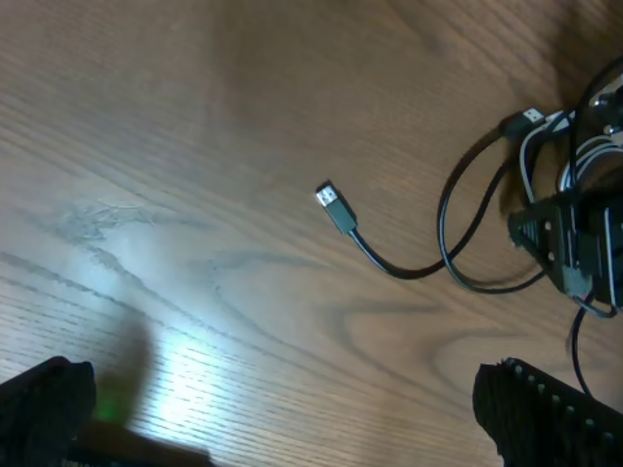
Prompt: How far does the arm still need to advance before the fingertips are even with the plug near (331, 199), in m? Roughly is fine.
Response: Approximately 0.23 m

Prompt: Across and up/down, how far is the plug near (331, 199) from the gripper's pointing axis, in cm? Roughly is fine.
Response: Right 3 cm, down 5 cm

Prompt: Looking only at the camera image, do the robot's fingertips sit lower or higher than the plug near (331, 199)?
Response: Lower

